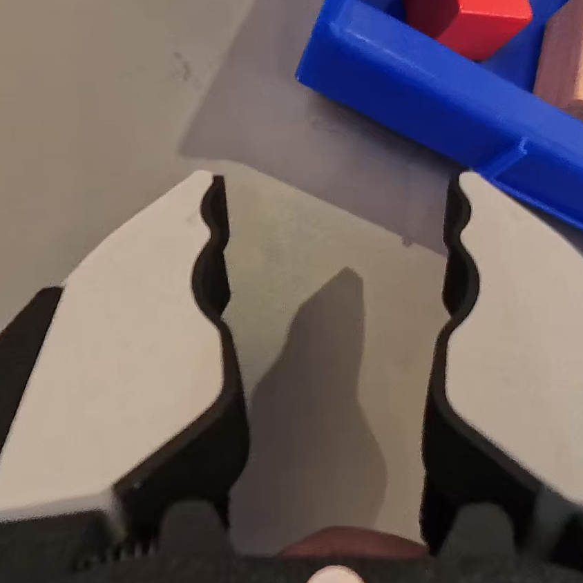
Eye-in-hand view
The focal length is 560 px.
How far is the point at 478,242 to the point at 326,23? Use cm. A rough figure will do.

About 7 centimetres.

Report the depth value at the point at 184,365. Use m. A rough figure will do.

Its depth is about 0.08 metres.

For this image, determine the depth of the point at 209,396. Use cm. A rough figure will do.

8 centimetres or so.

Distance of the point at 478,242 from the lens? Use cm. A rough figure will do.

Depth: 10 centimetres.

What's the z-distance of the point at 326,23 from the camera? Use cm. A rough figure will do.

About 13 centimetres.

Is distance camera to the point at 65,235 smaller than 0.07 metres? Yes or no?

no

